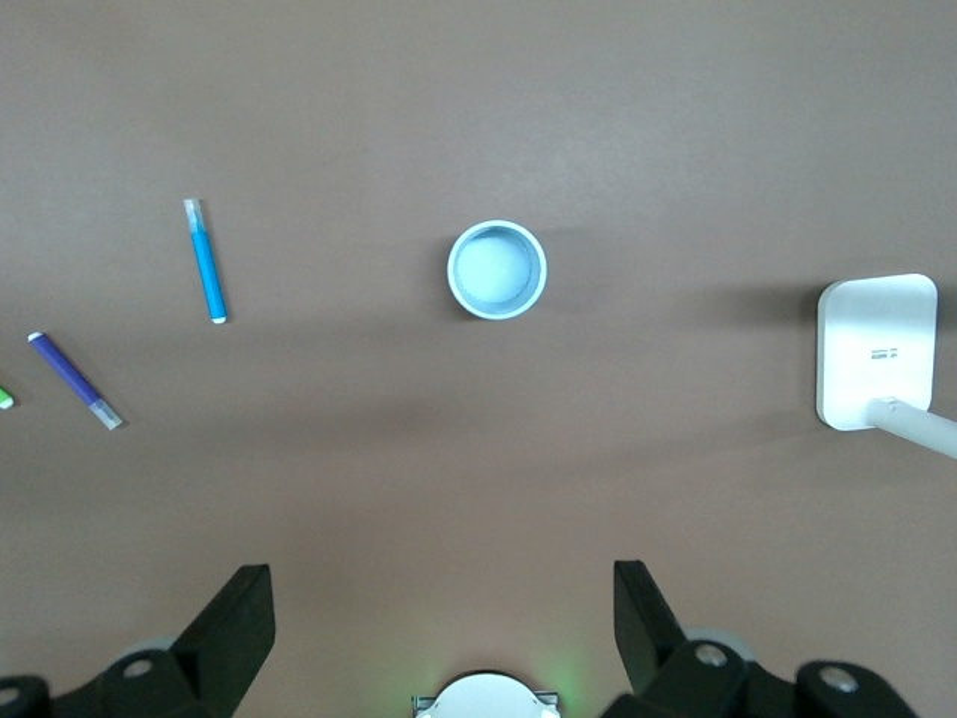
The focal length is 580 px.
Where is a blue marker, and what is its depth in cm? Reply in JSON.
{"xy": [41, 343], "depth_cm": 63.2}
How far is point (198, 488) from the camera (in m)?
0.682
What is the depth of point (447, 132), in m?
0.591
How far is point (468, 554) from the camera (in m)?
0.700
